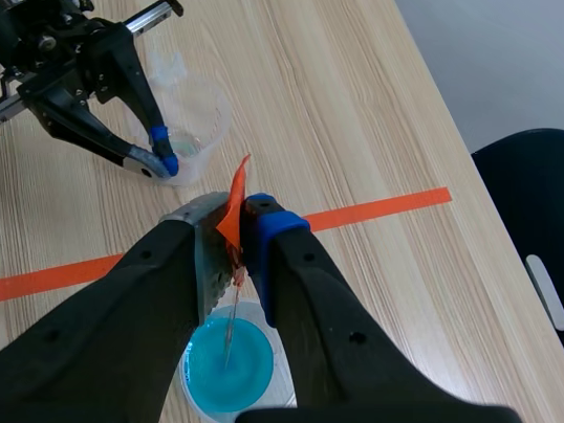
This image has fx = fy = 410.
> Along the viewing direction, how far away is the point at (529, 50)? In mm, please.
891
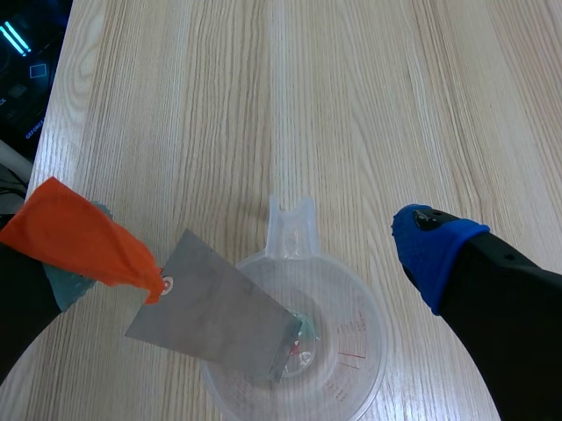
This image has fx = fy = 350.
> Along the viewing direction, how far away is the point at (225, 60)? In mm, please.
339
